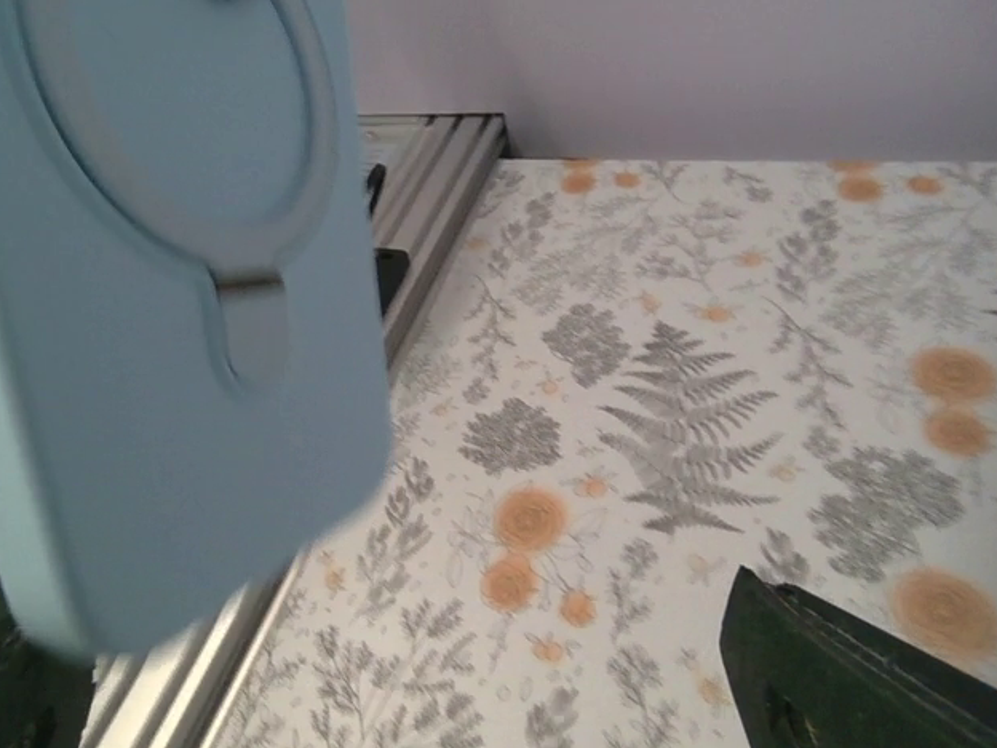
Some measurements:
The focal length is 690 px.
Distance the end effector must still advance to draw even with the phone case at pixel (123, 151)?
approximately 16 millimeters
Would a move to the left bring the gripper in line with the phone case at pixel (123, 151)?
yes
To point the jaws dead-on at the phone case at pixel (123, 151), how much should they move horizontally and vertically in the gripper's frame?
37 millimeters left, 62 millimeters up
